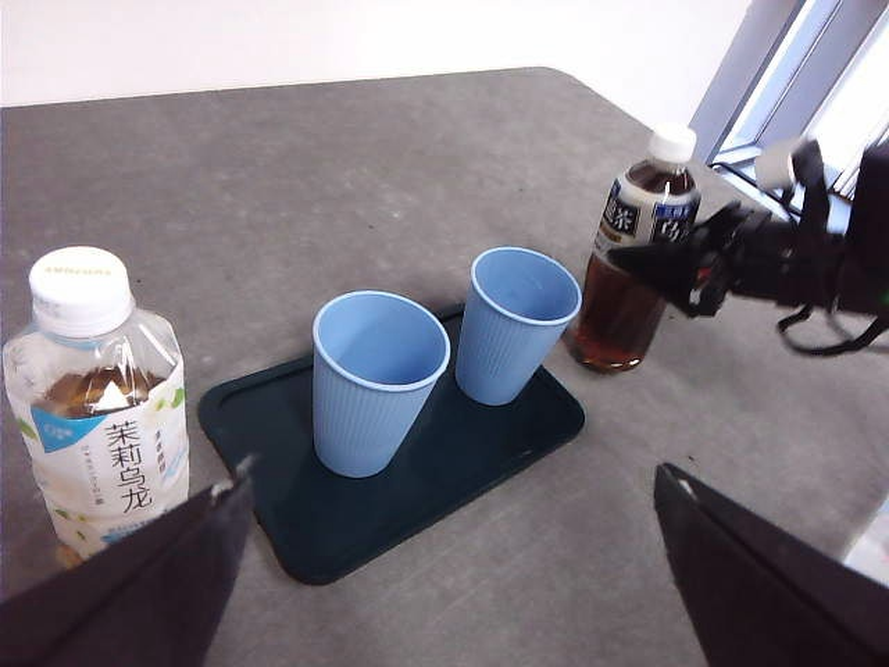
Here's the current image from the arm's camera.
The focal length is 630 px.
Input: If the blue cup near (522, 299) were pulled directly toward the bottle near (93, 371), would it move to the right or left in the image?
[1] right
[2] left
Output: [2]
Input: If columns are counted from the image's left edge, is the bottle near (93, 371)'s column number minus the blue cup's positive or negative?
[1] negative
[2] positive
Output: [1]
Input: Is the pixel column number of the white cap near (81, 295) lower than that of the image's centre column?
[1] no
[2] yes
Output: [2]
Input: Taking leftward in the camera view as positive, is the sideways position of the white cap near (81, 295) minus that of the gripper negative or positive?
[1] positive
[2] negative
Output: [1]
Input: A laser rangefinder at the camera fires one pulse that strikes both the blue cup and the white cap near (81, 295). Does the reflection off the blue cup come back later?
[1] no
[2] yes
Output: [2]
